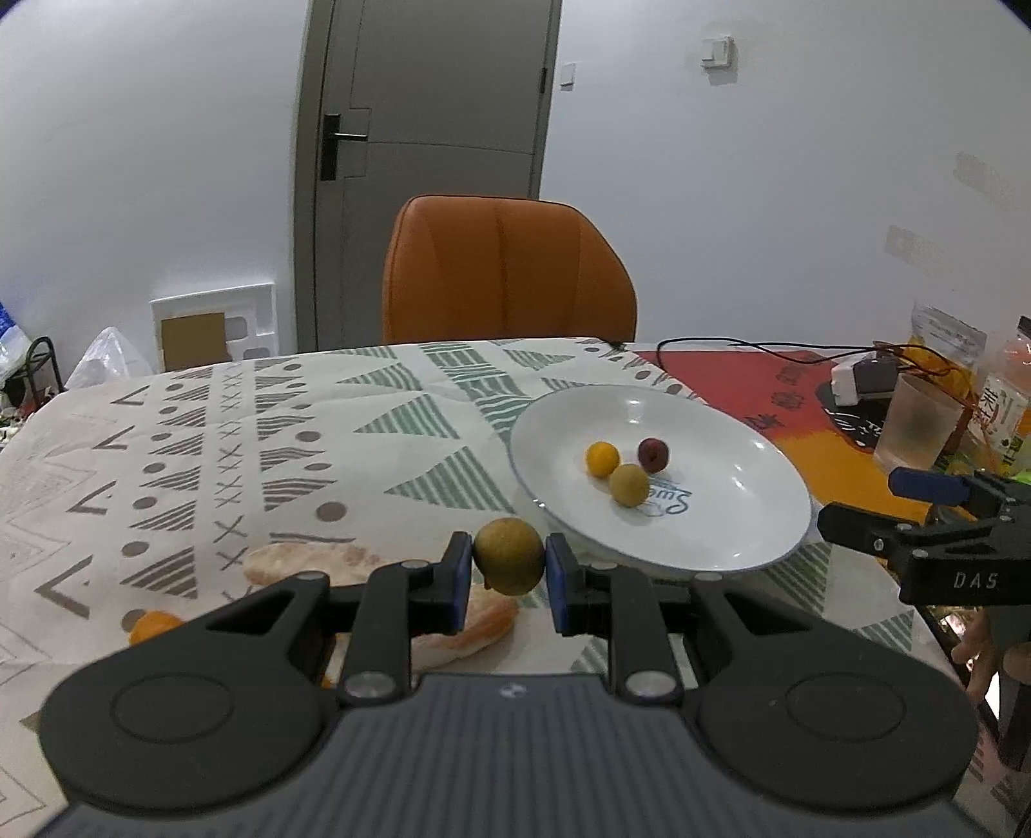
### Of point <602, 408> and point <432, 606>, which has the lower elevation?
point <602, 408>

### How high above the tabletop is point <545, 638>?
0.0 centimeters

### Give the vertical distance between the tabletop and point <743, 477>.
1.7 centimeters

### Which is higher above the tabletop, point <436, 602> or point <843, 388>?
point <436, 602>

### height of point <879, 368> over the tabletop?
6.9 centimeters

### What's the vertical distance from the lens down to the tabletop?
18.8 centimeters

